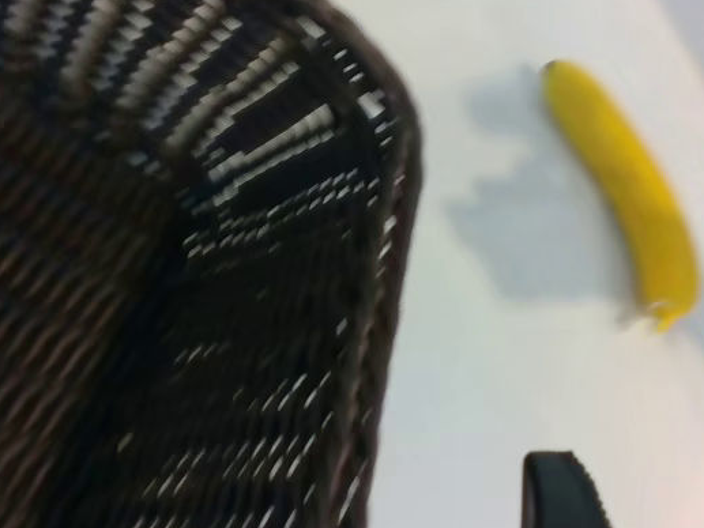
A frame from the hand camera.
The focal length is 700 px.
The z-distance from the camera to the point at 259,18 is 8.9in.
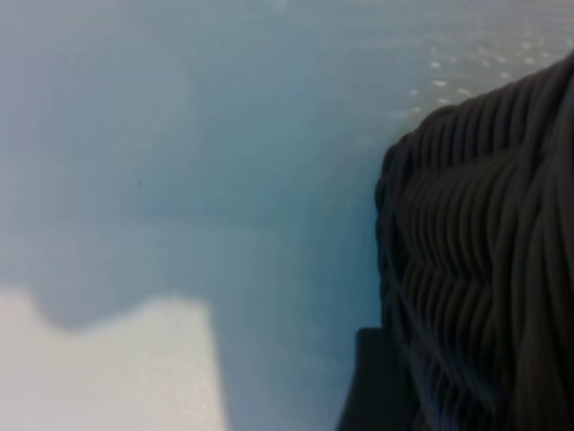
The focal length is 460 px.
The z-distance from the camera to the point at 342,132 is 5.0in.
